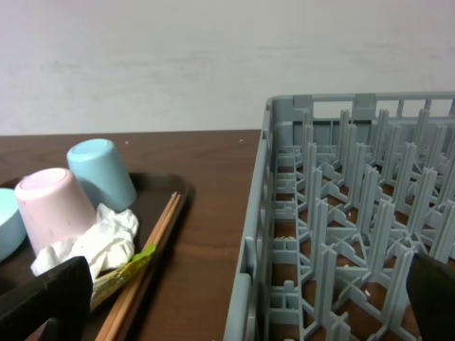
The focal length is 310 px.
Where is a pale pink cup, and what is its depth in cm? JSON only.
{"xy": [55, 205], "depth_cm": 30.6}
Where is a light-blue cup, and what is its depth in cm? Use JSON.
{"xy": [97, 166], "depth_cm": 36.9}
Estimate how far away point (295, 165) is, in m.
0.446
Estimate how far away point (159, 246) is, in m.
0.334
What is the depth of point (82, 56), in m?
0.570
